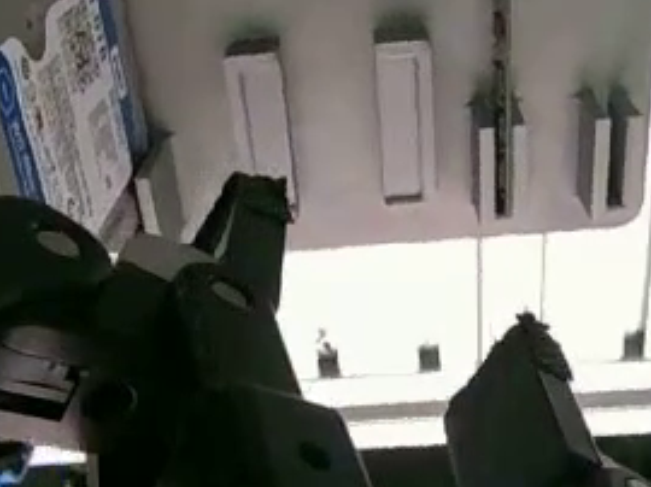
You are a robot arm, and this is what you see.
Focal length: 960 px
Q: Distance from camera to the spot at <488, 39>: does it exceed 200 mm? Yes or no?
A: Yes.
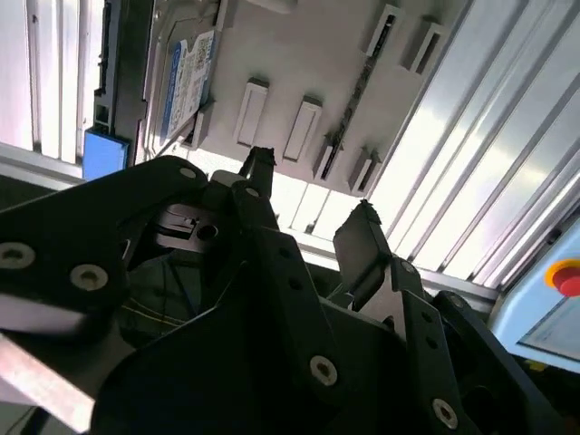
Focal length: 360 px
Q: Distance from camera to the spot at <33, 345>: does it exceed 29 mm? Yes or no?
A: Yes.
